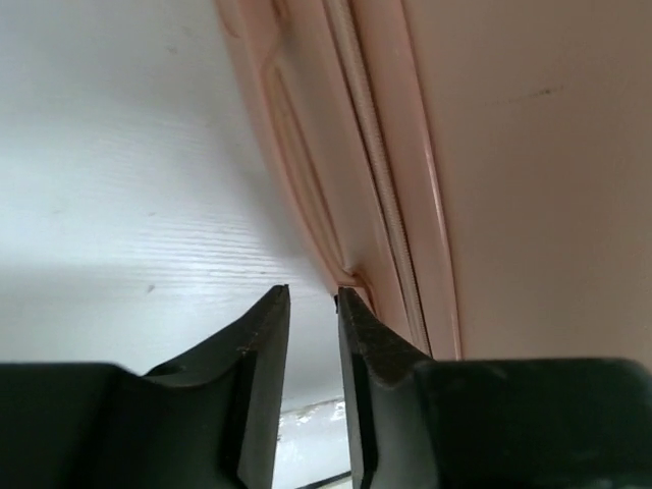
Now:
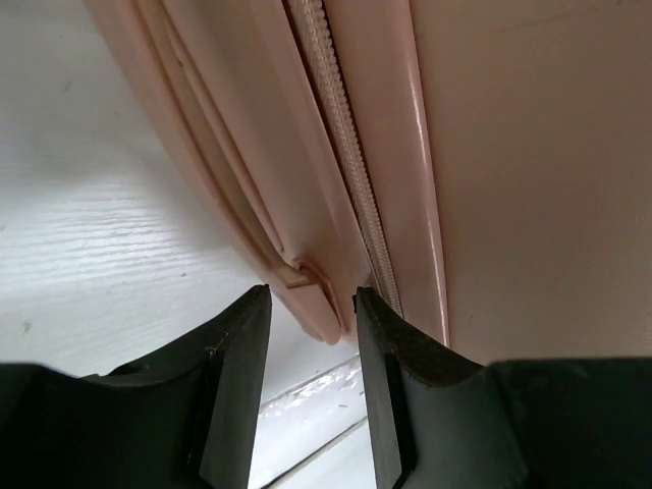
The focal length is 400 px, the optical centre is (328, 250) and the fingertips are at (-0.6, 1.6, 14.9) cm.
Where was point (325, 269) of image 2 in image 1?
[371, 276]
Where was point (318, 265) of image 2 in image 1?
[366, 272]
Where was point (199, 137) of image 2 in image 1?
[290, 163]
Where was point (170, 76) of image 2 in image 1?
[278, 123]
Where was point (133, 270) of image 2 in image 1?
[227, 261]
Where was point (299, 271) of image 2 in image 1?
[351, 277]
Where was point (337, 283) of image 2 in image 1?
[378, 291]
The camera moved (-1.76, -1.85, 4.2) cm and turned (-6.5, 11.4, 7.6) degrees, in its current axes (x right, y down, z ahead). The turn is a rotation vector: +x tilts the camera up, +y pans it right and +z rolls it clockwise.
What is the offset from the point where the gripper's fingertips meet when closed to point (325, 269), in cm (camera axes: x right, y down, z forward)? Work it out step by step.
In image 1: (371, 276)
Lens distortion: small
Without the rotation = (371, 276) rotated by (6.5, -11.4, -7.6) degrees = (291, 230)
Shift in y = 230 - 269 = -39 px
Pixels from centre = 230 - 250 = -20 px
Depth = (focal length · move down - pixels from centre · move ahead) / shift = (400 · (-1.85) - (-20) · 4.2) / (-39) = (-740 - (-84)) / (-39) = -656 / (-39) = 16.8 cm
Right of the camera = (x - centre x) · depth / focal length = (325 - 328) · 16.8 / 400 = -0.1 cm
Down from the camera = (y - centre y) · depth / focal length = (269 - 250) · 16.8 / 400 = 0.8 cm
From the fingertips = (right, down, depth) - fingertips = (-0.1, 0.8, 16.8) - (-0.6, 1.6, 14.9) = (0.5, -0.8, 1.9) cm
Between the fingers? no
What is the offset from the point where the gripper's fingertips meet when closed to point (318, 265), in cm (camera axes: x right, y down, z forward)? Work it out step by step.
In image 1: (366, 272)
Lens distortion: small
Without the rotation = (366, 272) rotated by (6.5, -11.4, -7.6) degrees = (286, 227)
Shift in y = 227 - 265 = -38 px
Pixels from centre = 227 - 250 = -23 px
Depth = (focal length · move down - pixels from centre · move ahead) / shift = (400 · (-1.85) - (-23) · 4.2) / (-38) = (-740 - (-96.6)) / (-38) = -643.4 / (-38) = 16.9 cm
Right of the camera = (x - centre x) · depth / focal length = (318 - 328) · 16.9 / 400 = -0.4 cm
Down from the camera = (y - centre y) · depth / focal length = (265 - 250) · 16.9 / 400 = 0.6 cm
From the fingertips = (right, down, depth) - fingertips = (-0.4, 0.6, 16.9) - (-0.6, 1.6, 14.9) = (0.2, -1.0, 2.0) cm
Between the fingers? no
